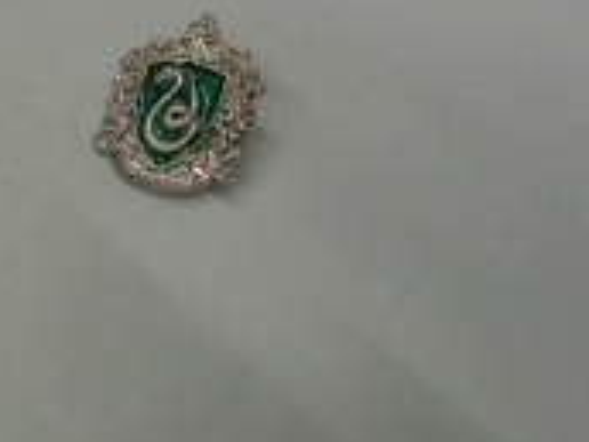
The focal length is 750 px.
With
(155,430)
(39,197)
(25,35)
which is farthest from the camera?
(25,35)

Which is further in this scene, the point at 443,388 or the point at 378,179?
the point at 378,179

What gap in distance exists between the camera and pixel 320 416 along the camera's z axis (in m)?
0.133

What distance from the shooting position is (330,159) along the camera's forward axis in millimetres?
162

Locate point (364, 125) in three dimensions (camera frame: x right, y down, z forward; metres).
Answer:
(0.015, -0.021, 0.167)

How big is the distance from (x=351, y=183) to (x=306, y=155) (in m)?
0.011

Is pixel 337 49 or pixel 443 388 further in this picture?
pixel 337 49

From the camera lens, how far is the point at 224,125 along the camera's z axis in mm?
152

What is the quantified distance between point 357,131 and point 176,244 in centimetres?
4.8

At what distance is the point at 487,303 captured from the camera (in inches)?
5.80

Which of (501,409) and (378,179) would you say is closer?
(501,409)

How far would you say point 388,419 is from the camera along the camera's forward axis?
0.439 feet

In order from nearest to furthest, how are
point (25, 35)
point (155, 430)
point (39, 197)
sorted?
1. point (155, 430)
2. point (39, 197)
3. point (25, 35)

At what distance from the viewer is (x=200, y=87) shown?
6.06 inches

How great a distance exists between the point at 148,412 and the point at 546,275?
3.13 inches

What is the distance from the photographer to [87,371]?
0.437ft

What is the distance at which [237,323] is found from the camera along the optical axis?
0.141m

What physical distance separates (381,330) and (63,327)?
60mm

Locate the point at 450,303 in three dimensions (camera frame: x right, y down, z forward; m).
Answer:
(0.028, 0.015, 0.147)

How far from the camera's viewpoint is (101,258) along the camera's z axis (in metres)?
0.145

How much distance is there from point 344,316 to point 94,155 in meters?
0.063

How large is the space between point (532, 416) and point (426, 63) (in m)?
0.081

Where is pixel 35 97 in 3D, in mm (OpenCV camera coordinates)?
(-60, -29, 165)
